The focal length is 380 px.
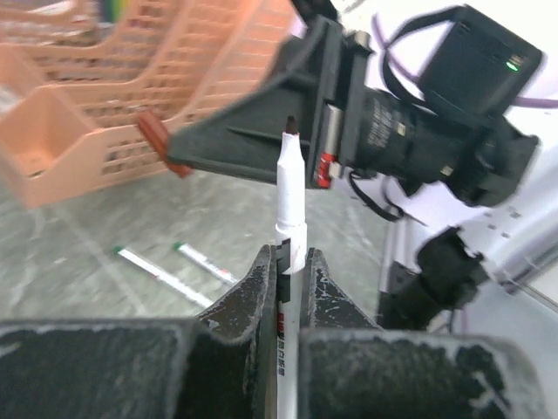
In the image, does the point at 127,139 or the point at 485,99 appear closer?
the point at 485,99

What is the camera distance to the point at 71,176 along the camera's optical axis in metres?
0.43

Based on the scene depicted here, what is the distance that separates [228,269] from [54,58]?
344 millimetres

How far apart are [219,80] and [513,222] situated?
15.99 inches

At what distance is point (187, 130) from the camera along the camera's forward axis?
21.0 centimetres

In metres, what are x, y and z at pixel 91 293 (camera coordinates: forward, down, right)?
(0.373, 0.080, -0.177)

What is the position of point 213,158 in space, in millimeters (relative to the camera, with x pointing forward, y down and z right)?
(216, -29, -36)

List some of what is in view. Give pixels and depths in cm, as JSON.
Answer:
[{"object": "white pen", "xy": [290, 196], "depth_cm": 11.0}]

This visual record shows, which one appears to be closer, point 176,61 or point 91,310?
point 91,310

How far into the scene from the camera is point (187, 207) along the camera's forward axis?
0.52 meters

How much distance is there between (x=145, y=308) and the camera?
0.38 metres

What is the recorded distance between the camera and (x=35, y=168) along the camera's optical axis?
1.485ft

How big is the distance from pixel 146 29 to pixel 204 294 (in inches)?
15.59

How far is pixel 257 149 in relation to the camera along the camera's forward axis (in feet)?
0.74

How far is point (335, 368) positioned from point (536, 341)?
817 mm

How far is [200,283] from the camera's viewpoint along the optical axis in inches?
17.15

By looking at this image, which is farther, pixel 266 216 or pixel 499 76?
pixel 266 216

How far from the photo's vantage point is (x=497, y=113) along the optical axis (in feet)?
0.81
